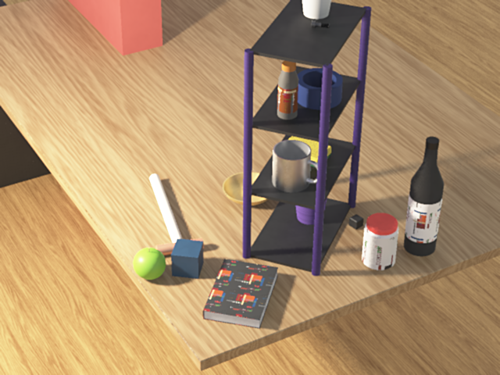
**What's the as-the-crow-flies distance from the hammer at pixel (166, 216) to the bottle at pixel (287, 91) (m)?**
roughly 0.51 metres

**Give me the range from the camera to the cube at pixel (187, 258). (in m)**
roughly 2.53 metres

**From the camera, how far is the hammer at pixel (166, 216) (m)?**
roughly 2.72 metres

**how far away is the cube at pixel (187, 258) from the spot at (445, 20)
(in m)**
roughly 3.17 metres

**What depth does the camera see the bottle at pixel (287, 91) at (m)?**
roughly 2.40 metres

